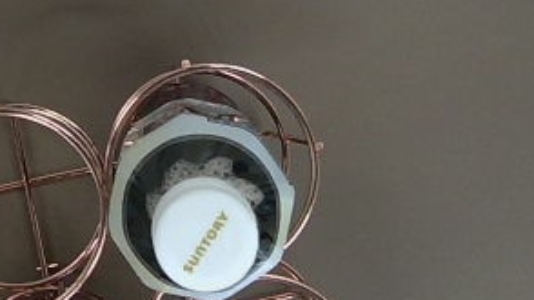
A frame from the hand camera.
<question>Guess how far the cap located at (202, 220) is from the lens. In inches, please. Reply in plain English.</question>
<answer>Measured from the camera, the cap located at (202, 220) is 9.6 inches away.</answer>
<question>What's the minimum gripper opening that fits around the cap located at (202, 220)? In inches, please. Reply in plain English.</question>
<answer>The estimated width of the cap located at (202, 220) is 1.2 inches.</answer>
